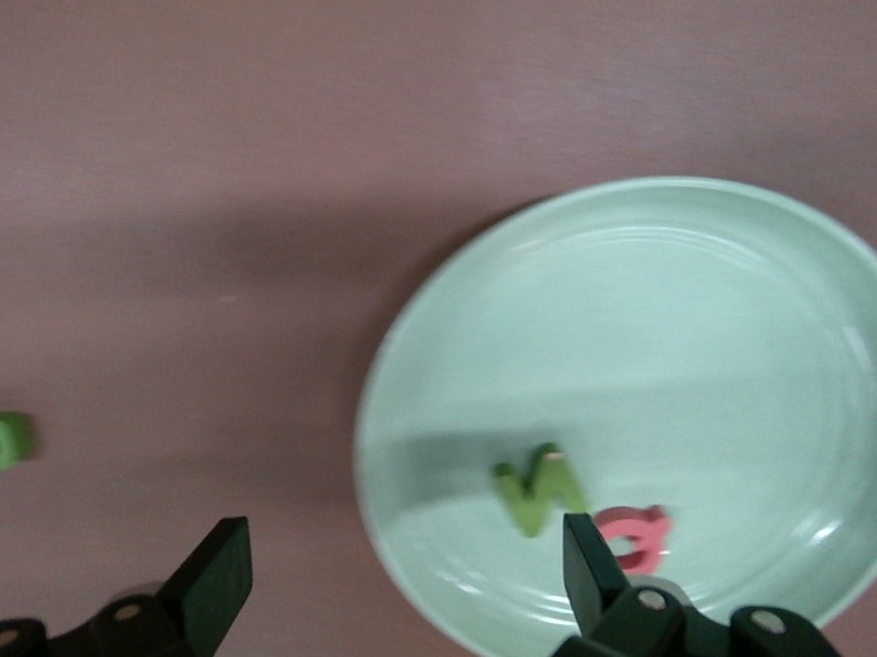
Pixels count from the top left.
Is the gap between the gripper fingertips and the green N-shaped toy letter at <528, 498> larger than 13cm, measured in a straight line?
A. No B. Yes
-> A
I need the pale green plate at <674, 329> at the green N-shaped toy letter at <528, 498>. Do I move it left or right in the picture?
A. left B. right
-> A
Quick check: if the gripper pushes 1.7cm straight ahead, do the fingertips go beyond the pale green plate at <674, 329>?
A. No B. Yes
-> A
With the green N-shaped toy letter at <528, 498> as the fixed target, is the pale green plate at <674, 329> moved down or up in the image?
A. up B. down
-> B
